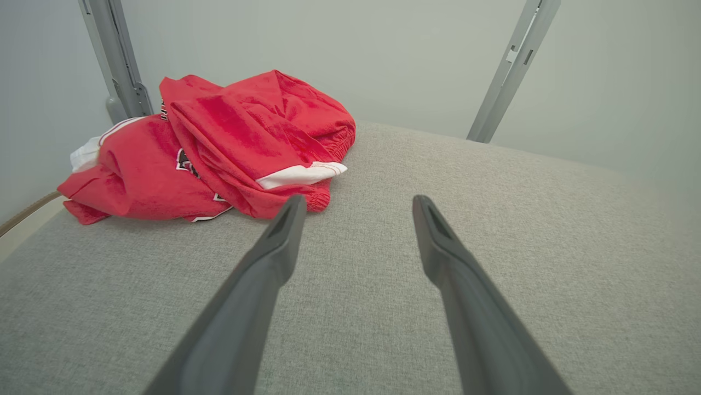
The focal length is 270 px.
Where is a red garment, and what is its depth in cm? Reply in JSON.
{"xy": [252, 128], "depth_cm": 25.2}
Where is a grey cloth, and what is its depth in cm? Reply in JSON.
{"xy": [580, 240], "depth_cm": 29.2}
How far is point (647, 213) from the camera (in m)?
0.371
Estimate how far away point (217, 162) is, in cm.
23.0
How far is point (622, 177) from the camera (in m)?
0.466
